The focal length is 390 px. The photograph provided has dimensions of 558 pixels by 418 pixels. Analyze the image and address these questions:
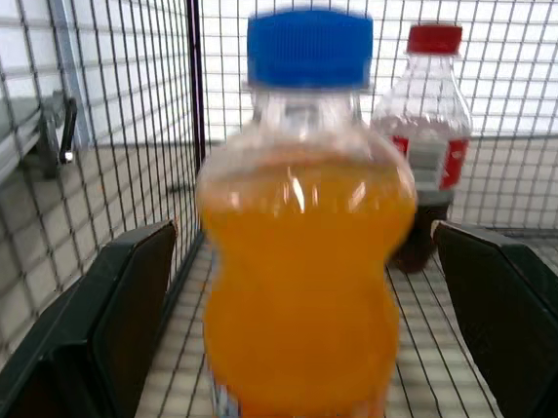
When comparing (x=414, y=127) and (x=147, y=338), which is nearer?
(x=147, y=338)

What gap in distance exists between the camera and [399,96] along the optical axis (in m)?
0.239

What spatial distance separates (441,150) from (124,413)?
221 mm

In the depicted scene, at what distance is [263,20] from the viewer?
0.082 m

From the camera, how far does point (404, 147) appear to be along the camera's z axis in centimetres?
23.8

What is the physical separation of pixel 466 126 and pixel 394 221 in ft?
0.584

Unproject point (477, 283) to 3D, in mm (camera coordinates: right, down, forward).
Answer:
(43, 16, 83)

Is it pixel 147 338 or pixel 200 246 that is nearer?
pixel 147 338

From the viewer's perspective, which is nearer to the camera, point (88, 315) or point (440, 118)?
point (88, 315)

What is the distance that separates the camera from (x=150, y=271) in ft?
0.273

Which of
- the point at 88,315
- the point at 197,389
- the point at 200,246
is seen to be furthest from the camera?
the point at 200,246

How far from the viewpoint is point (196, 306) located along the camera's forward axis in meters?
0.234

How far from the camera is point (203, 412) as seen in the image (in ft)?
0.566

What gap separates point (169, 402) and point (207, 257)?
117 millimetres

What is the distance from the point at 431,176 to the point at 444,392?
0.125 meters

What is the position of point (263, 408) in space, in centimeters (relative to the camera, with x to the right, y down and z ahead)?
(-0.4, 5.6, 10.5)

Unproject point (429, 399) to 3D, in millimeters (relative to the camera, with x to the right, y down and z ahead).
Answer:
(71, 90, 179)

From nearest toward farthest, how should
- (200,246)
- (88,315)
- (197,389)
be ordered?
(88,315)
(197,389)
(200,246)

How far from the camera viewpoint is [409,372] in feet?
0.633

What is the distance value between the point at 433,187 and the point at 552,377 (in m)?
0.194

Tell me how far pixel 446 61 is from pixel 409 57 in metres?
0.022

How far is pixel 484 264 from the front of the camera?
8.1 centimetres

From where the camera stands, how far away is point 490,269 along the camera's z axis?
0.079 metres
